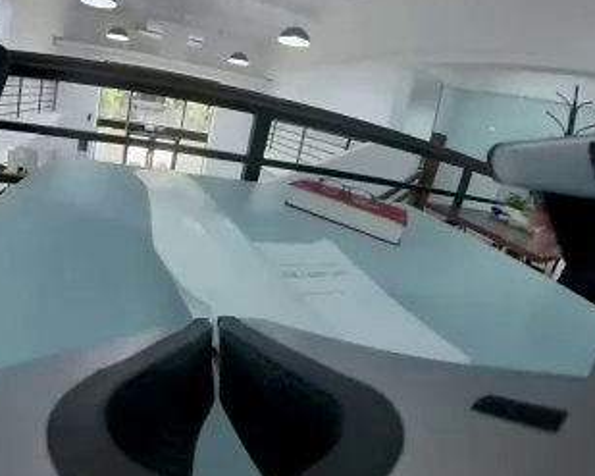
closer one (the spot at (174, 305), the spot at (422, 247)): spot at (174, 305)
relative depth the spot at (411, 226) wrt the spot at (83, 274) (m): 0.593
distance from camera to the spot at (37, 305) (m): 0.187
distance from the spot at (83, 274) to the spot at (411, 226) (m): 0.801
